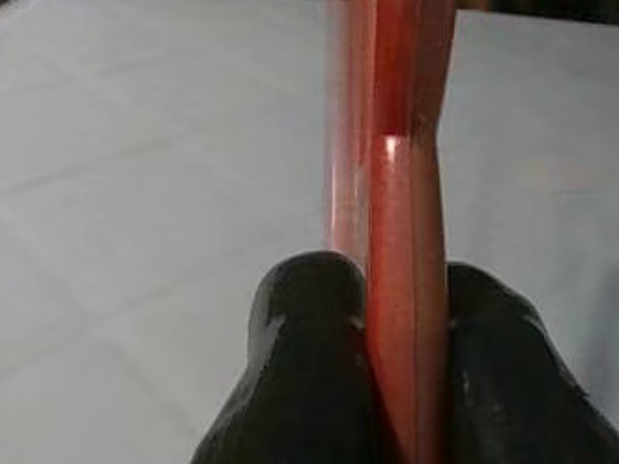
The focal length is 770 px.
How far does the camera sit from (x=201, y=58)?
1.782ft

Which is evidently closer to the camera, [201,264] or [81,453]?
[81,453]

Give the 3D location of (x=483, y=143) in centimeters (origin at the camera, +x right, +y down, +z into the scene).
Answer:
(10.5, -5.4, 45.8)

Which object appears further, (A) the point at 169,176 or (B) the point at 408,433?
(A) the point at 169,176

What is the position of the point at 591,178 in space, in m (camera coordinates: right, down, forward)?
(0.162, -0.030, 0.430)

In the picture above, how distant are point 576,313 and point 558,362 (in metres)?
0.254

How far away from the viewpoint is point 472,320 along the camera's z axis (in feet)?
0.240

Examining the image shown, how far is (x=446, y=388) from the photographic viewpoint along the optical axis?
0.230ft

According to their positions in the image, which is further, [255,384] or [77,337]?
[77,337]

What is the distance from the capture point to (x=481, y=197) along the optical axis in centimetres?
39.3

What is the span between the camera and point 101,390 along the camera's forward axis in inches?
9.57

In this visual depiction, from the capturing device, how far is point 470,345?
0.230 ft

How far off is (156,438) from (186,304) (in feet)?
0.228

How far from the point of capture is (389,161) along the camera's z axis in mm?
79

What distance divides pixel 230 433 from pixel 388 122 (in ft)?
0.118

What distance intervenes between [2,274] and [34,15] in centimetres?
36.7

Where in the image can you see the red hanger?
(393, 25)

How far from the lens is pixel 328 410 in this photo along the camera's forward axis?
0.063m
